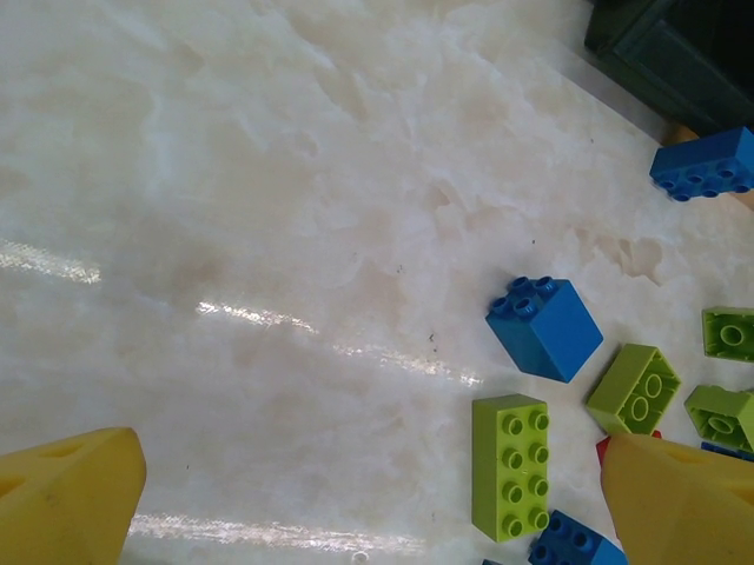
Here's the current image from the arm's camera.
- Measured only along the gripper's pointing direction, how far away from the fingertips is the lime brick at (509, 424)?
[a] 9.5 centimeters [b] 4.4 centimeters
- a
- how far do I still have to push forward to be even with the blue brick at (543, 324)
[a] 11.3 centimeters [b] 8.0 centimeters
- a
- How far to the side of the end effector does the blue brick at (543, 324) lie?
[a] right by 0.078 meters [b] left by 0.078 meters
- a
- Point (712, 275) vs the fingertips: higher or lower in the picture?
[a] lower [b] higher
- b
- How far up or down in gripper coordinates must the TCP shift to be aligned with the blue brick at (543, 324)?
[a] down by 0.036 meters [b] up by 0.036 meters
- a
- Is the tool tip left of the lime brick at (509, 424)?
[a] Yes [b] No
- a
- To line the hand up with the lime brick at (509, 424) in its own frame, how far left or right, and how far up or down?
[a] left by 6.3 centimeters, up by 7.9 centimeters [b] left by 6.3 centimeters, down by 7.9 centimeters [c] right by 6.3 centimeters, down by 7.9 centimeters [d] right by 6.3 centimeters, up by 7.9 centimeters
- c
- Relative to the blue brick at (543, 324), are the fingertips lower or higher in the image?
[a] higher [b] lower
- b
